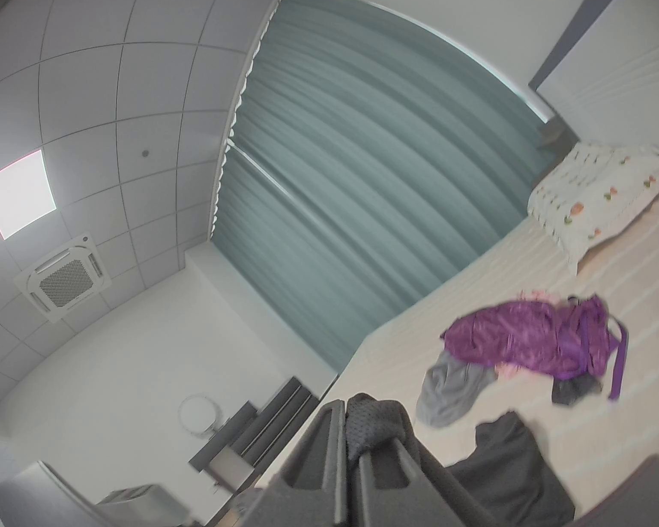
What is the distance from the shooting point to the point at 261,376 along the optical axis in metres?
2.72

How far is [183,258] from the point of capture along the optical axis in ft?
9.96

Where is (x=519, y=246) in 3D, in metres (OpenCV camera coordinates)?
(0.806, -0.094, 0.758)

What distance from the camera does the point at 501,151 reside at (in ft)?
3.45

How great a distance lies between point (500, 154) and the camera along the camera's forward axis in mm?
1062

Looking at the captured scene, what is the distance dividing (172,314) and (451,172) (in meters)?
3.54

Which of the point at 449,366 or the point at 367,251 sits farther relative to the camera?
the point at 367,251

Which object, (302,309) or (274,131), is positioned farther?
(302,309)

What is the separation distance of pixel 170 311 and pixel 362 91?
3.35 m

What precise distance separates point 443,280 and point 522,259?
37.00 inches

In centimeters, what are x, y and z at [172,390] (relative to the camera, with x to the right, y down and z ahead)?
(-198.6, 150.1, 214.9)

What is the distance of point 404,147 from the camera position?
53.99 inches

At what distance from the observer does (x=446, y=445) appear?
1.145ft

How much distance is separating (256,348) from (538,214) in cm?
318.9

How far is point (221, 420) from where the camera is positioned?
2181mm

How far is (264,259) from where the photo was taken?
2.71 meters

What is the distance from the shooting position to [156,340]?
2.40 metres

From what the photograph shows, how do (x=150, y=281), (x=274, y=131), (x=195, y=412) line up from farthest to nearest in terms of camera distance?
(x=150, y=281)
(x=195, y=412)
(x=274, y=131)

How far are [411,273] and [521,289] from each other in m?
1.17

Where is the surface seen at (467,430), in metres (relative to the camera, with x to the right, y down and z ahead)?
(0.295, 0.352, 0.342)

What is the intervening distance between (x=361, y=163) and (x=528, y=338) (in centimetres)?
154.7

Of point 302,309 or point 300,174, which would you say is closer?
point 300,174

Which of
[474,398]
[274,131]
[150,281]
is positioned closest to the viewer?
[474,398]
